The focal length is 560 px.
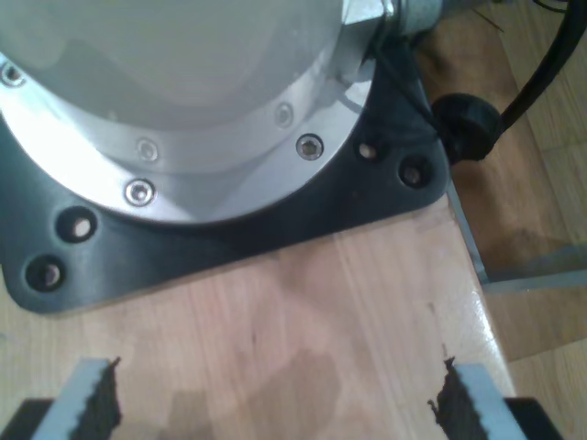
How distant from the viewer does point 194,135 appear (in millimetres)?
148

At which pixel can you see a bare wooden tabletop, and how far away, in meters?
[348, 313], 0.187 meters

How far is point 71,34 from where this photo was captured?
4.16 inches

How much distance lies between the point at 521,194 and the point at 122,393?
0.91 m

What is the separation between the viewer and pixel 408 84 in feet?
0.64

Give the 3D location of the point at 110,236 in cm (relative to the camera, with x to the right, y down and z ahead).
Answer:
(-5.9, 0.4, 18.0)

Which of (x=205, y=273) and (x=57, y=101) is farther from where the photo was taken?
(x=205, y=273)

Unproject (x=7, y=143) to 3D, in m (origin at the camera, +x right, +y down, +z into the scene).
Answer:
(-0.092, -0.026, 0.181)

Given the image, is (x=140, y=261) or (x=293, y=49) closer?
(x=293, y=49)

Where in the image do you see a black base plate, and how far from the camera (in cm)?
(276, 221), 18.5 cm

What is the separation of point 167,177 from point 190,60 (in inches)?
2.45

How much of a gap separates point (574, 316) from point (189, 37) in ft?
3.21

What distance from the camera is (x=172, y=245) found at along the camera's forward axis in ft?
0.59

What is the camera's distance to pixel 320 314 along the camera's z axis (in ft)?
0.61

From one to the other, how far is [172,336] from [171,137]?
0.07 m

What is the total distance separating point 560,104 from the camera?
99.4 centimetres

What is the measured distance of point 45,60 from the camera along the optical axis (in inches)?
4.61

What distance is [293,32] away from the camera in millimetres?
122

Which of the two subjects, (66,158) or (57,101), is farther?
(66,158)
